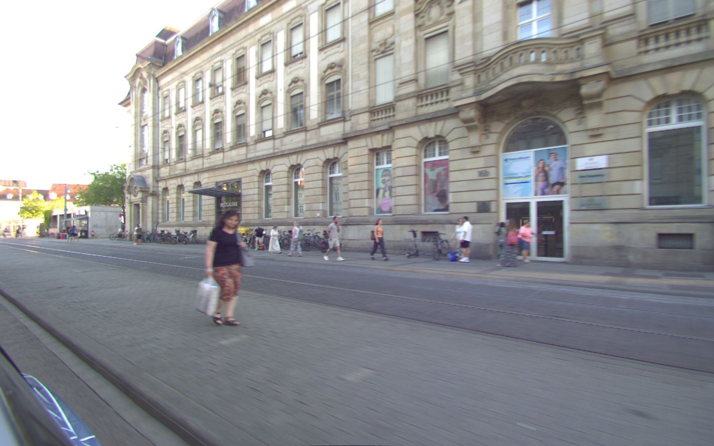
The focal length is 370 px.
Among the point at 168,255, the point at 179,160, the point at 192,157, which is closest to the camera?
the point at 168,255

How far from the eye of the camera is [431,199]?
17.7 meters

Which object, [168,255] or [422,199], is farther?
[168,255]

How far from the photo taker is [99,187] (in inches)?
2634

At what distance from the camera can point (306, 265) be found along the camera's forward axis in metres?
14.2

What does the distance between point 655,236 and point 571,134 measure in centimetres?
426

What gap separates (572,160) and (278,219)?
18155mm

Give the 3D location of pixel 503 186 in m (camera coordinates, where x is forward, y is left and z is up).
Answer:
(15.42, -6.31, 1.45)

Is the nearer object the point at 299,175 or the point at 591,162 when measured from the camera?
the point at 591,162

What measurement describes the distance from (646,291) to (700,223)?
547 cm

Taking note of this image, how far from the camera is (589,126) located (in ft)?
42.4

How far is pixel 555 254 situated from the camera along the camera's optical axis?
14109 mm

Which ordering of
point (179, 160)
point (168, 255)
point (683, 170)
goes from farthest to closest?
point (179, 160)
point (168, 255)
point (683, 170)

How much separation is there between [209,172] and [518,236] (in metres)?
26.8

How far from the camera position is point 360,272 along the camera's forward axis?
11623mm

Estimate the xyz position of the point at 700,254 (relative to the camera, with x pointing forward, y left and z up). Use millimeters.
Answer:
(10986, -10337, -924)

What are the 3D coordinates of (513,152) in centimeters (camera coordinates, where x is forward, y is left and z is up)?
(1518, -662, 275)

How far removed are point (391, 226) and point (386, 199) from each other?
1.99 metres

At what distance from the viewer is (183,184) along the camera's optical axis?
3514cm

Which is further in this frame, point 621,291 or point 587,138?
point 587,138

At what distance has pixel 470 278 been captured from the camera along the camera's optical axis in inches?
394

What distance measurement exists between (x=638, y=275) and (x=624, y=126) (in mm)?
5229

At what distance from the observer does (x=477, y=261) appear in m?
14.7
